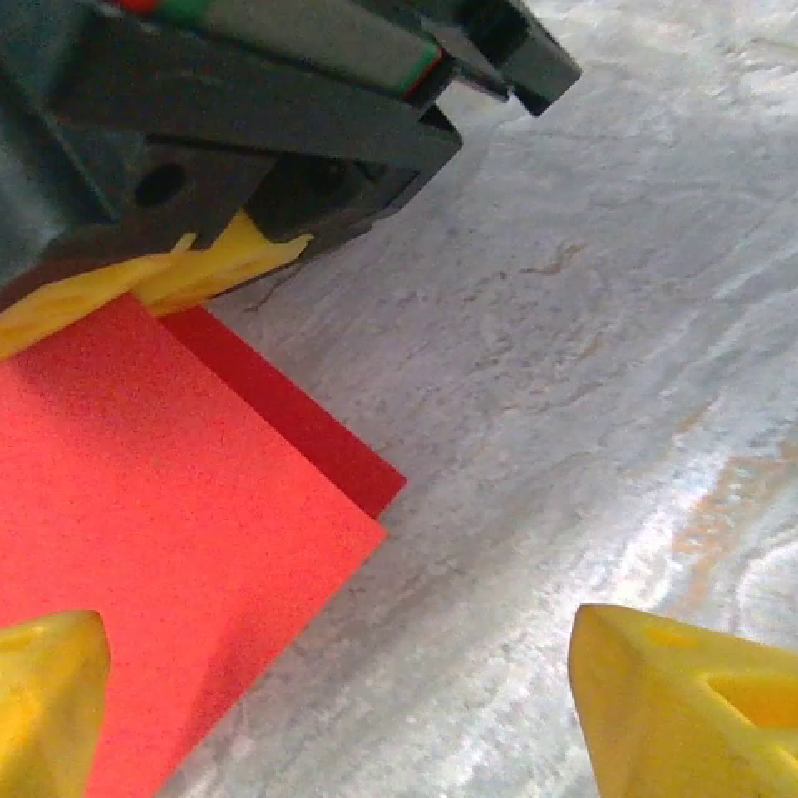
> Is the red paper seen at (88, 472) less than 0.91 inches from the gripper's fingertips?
No
